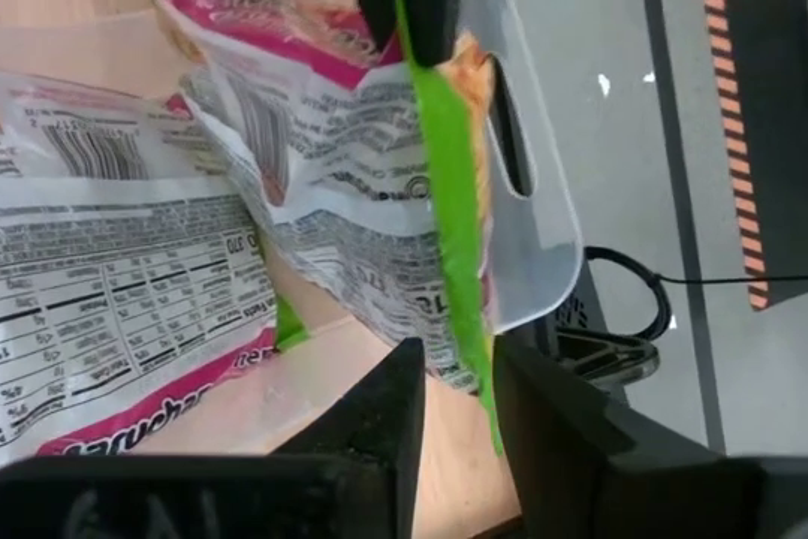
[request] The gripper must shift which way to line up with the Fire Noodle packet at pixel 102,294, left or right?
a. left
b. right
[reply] a
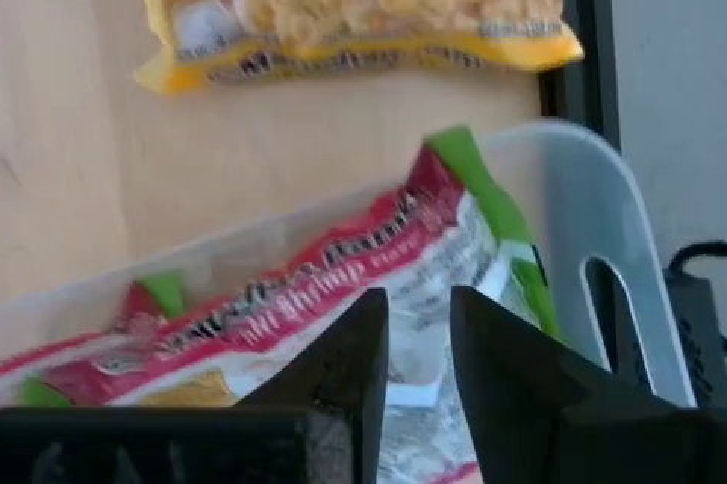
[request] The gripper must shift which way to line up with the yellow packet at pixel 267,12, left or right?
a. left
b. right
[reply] a
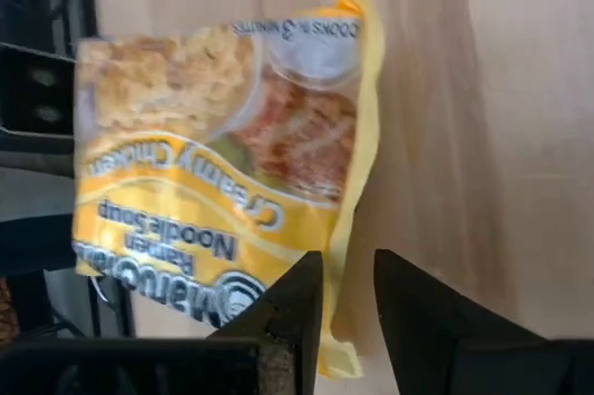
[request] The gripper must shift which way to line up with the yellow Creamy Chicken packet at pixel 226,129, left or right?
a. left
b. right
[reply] a
